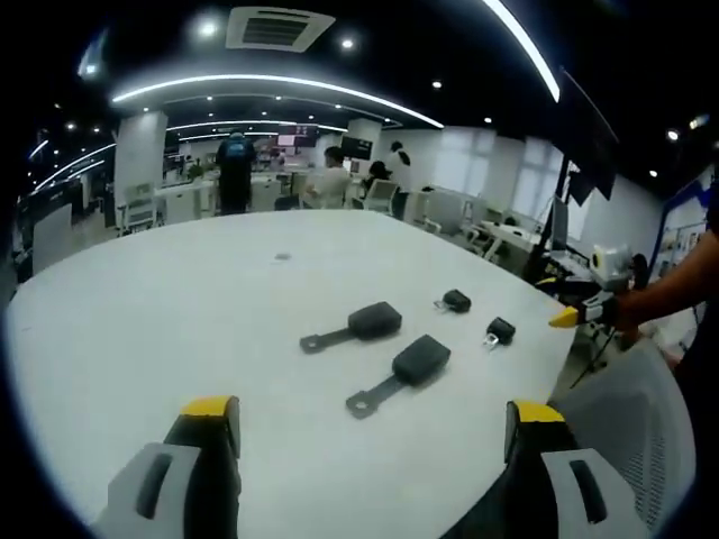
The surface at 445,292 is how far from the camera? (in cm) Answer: 53.7
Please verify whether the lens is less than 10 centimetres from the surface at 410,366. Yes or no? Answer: No
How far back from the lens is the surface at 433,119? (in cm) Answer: 447.9
